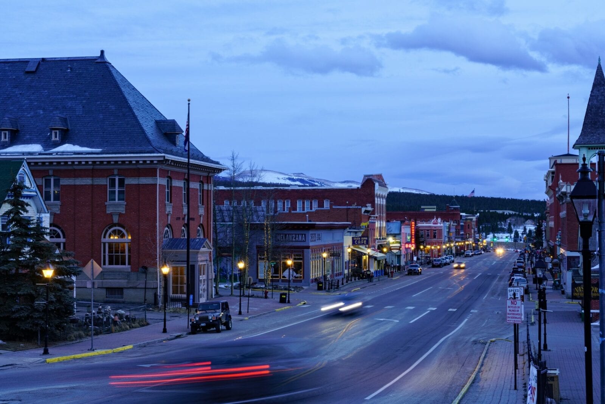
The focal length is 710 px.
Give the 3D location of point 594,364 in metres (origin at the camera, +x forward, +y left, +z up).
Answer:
(25.94, -10.69, -5.92)

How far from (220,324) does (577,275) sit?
3168cm

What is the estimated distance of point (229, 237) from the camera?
75.2 metres

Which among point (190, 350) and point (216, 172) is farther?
point (216, 172)

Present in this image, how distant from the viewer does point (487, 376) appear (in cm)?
2417

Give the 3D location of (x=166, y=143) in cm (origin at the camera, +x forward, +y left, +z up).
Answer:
(5103, 978, 419)

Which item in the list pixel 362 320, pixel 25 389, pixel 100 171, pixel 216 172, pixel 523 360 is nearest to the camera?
pixel 25 389

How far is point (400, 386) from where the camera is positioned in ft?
72.4

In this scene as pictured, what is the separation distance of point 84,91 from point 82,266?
1293 cm

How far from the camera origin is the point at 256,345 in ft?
99.0

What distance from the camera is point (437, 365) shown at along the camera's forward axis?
26.5m

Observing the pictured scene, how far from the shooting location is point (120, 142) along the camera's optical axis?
48.9 m

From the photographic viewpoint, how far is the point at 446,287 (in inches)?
2778

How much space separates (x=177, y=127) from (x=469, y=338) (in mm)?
27379

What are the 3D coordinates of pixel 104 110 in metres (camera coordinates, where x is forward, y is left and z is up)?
(50.84, 14.22, 6.54)

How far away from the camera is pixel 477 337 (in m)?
35.2

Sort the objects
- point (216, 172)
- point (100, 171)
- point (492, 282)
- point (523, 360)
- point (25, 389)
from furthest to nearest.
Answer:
point (492, 282), point (216, 172), point (100, 171), point (523, 360), point (25, 389)

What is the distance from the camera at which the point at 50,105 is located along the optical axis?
169 ft

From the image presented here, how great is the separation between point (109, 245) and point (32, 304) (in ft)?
64.4

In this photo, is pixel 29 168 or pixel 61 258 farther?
pixel 29 168

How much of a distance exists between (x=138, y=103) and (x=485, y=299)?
3147 cm

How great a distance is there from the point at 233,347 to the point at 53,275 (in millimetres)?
8713
